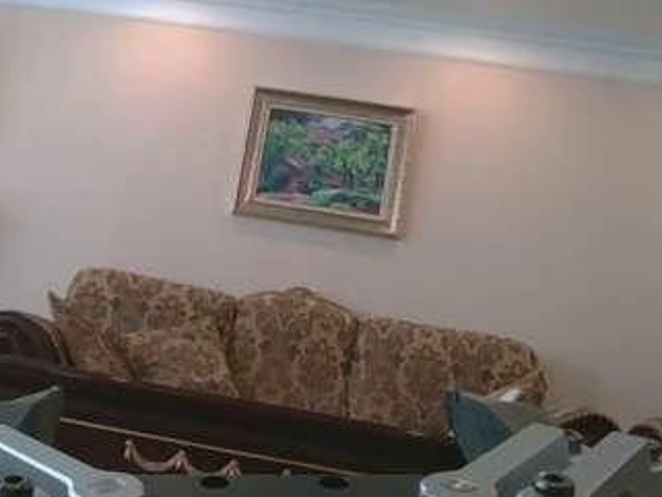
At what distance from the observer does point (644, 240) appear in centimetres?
392.9

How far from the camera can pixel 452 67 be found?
4057mm

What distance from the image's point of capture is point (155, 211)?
3.834 meters

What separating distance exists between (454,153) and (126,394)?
2.643 meters

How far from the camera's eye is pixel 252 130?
12.882 feet

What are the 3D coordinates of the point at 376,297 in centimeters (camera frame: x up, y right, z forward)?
(-22.6, 19.5, 381.0)

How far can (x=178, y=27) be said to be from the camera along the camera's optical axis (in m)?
4.027

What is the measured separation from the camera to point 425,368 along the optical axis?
3427 mm

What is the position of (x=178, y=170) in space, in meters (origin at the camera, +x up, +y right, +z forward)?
(0.383, -0.750, 3.880)

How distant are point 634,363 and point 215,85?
2.326 meters

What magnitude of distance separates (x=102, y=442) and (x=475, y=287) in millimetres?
2488

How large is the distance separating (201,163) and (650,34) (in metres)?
2.232

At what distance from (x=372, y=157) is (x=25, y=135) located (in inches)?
67.83

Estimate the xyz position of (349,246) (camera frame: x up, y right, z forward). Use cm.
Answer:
(1.2, 7.4, 385.4)

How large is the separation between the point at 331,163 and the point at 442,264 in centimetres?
70.5

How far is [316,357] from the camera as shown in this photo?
3450mm

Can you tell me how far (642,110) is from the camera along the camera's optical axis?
4.057m

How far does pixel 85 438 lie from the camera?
1634mm
